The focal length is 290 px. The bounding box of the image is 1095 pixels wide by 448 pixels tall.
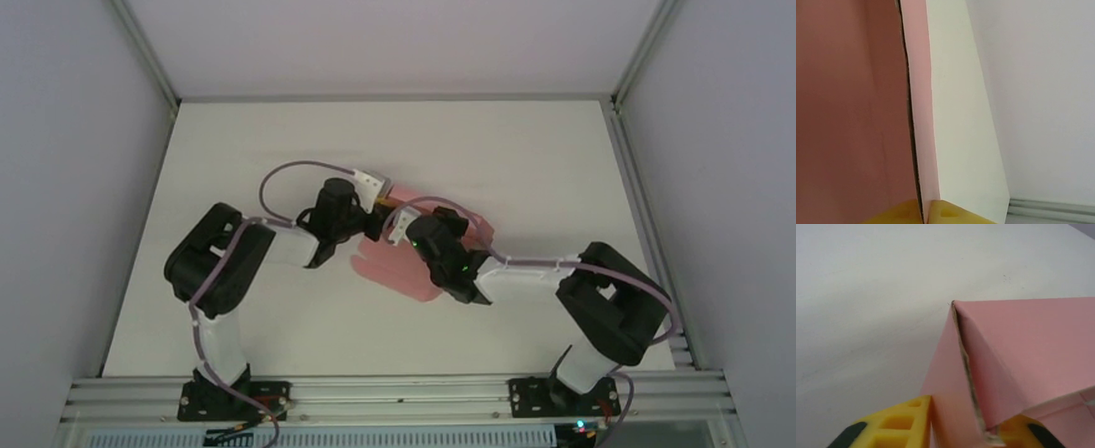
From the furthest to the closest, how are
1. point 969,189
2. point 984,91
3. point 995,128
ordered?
1. point 995,128
2. point 984,91
3. point 969,189

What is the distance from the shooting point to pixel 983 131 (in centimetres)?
49.8

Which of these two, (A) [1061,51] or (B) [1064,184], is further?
(B) [1064,184]

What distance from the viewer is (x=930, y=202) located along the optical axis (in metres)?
0.086

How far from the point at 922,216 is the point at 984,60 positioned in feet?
1.470

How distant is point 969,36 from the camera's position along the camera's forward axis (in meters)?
0.453

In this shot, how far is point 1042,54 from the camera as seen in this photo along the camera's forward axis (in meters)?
0.470

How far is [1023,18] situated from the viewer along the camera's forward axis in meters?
0.448

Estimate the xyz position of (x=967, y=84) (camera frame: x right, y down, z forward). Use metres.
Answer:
(0.032, -0.041, 0.437)

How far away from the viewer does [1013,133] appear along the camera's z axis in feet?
1.867

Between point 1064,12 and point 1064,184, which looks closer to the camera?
point 1064,12

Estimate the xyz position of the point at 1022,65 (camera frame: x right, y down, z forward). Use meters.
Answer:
(0.128, -0.078, 0.489)

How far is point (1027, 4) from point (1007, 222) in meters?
0.461

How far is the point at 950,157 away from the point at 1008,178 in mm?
310

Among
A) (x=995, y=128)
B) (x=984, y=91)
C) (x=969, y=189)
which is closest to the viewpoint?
(x=969, y=189)

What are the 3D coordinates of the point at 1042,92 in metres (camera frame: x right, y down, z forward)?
(0.165, -0.033, 0.506)

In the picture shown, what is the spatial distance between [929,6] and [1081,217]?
1.730ft

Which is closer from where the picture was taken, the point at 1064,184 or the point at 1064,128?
the point at 1064,128

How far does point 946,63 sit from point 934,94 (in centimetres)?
5.8

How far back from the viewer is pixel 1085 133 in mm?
524

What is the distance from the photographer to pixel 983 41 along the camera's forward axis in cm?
48.5

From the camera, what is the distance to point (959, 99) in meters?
0.403
